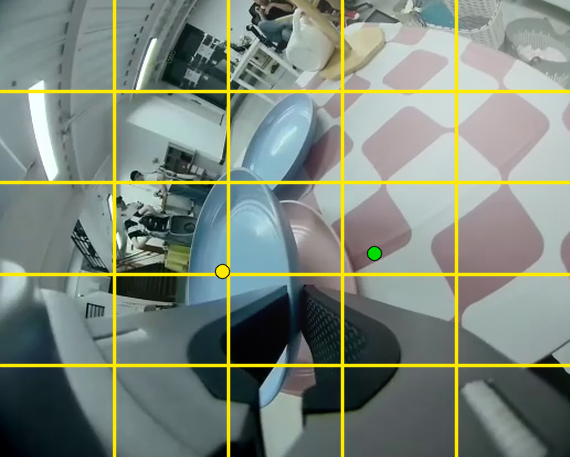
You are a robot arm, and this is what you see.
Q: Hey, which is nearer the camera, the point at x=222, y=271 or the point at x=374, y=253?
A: the point at x=374, y=253
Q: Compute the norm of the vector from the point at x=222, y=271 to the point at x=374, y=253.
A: 18 cm
